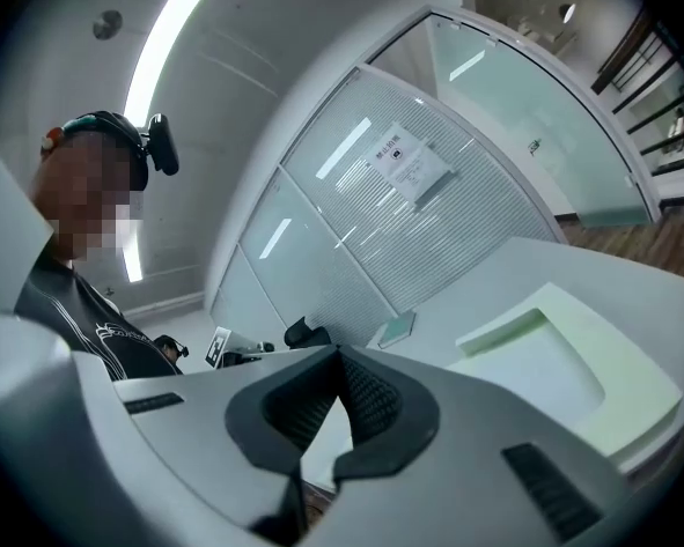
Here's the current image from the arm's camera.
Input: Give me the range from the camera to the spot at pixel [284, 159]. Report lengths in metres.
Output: Approximately 1.424 metres
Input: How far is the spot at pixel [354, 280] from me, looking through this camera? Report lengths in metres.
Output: Approximately 1.310 metres
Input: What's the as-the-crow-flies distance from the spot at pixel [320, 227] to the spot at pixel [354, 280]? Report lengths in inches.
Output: Approximately 20.1 inches
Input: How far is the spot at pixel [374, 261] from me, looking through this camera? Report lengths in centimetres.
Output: Approximately 120.5 centimetres
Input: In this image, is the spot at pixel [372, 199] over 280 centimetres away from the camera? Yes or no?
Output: No
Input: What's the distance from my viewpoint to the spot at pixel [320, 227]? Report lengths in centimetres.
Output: Approximately 137.5 centimetres
